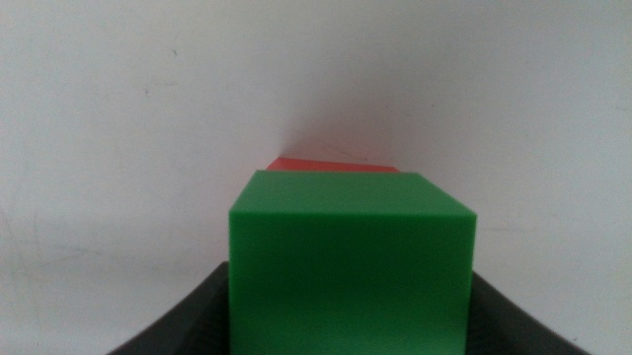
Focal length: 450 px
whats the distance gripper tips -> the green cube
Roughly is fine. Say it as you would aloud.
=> Three centimetres.
